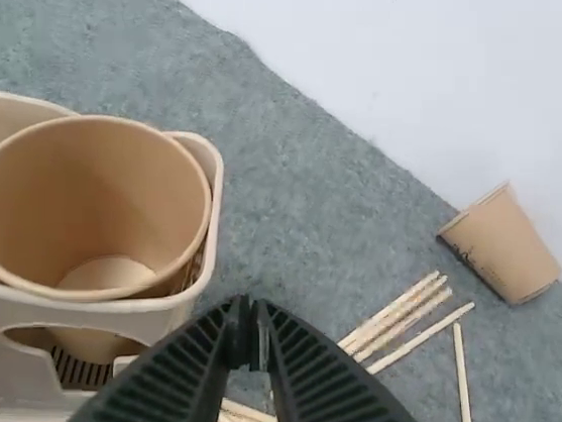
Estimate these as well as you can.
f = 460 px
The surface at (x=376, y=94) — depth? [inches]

Roughly 19.4 in.

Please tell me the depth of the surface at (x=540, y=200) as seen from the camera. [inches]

Maybe 18.4 in.

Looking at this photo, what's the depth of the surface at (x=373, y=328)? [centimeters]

37.8 cm.

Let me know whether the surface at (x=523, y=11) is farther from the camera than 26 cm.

Yes.

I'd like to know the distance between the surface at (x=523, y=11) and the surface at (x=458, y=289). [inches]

Estimated: 9.6 in.

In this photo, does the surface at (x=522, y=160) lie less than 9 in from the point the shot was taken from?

No.

